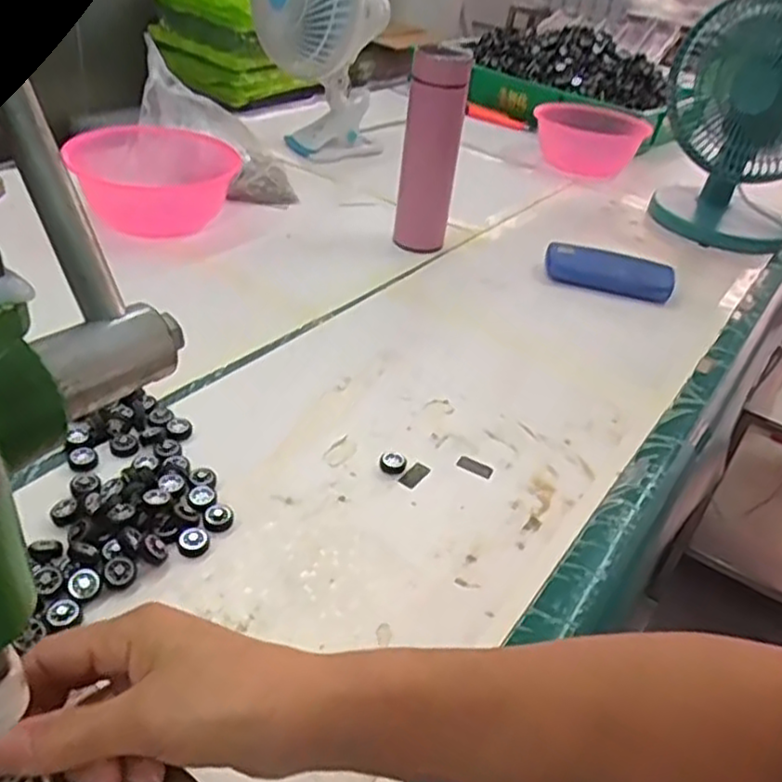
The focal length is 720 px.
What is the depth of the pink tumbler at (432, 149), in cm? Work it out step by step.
Edge pixels: (445, 46), (413, 251)
Actual size ≈ 23.9 cm
Size in pixels = sqrt((445 - 413)^2 + (251 - 46)^2) = 207 px
Depth = focal length * actual size / size in pixels = 720 * 23.9 / 207 = 83.1 cm
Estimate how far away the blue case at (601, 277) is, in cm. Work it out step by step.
Edge pixels: (545, 259), (674, 286)
Actual size ≈ 15.8 cm
Size in pixels = sqrt((674 - 545)^2 + (286 - 259)^2) = 132 px
Depth = focal length * actual size / size in pixels = 720 * 15.8 / 132 = 86.2 cm
